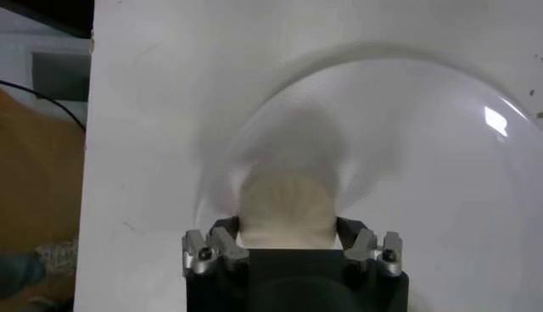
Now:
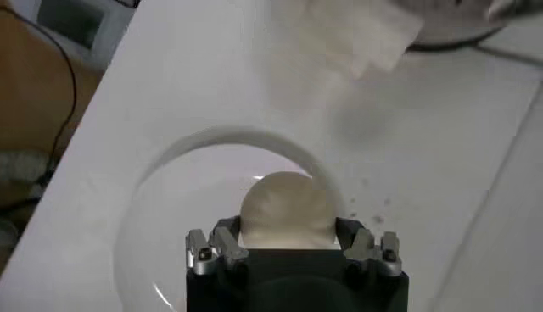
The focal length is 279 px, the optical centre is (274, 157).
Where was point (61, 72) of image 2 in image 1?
[82, 144]
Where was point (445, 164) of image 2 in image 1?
out of view
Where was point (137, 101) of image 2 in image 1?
[149, 83]
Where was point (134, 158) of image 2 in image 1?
[179, 168]
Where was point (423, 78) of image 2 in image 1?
out of view
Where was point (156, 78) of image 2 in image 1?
[163, 38]
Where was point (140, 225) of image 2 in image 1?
hidden
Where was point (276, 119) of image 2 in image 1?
[359, 20]
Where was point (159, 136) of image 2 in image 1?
[201, 119]
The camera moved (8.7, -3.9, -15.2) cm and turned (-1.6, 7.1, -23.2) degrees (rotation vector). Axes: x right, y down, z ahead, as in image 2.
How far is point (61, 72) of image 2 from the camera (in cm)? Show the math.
Match in image 1: (82, 144)
Lens distortion: small
Without the rotation = (82, 144) rotated by (1.6, -7.1, 23.2) degrees = (51, 45)
Parallax in y = 45 − 72 = -27 px
Pixels from centre = 45 − 157 = -112 px
Depth = (focal length × move down − pixels from centre × move ahead) / parallax = (279 × (-3.9) − (-112) × (-15.2)) / (-27) = (-1088.1 − 1702.4) / (-27) = -2790.5 / (-27) = 103.4 cm
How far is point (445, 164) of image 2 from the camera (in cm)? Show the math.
Match in image 1: out of view, so can't triangulate
Depth by eye ≈ 43.7 cm
